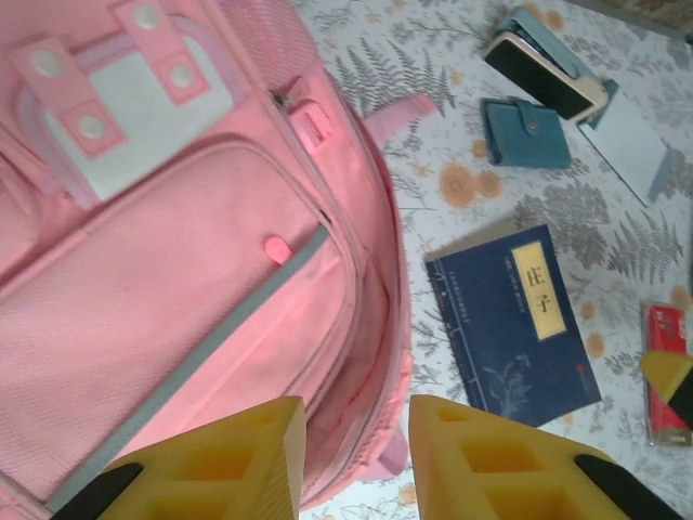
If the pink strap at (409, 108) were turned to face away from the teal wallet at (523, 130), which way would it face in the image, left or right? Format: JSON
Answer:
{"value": "left"}
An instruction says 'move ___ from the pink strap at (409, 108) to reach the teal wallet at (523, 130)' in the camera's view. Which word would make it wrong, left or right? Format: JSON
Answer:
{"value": "left"}
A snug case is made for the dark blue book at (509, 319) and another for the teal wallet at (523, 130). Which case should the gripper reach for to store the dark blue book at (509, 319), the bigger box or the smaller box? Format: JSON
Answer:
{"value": "the bigger box"}
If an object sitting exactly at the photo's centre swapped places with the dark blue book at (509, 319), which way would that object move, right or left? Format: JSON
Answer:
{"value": "right"}
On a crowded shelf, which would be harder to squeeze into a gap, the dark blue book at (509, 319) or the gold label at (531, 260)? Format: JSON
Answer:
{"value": "the dark blue book"}
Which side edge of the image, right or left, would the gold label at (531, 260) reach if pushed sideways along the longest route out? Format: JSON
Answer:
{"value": "left"}
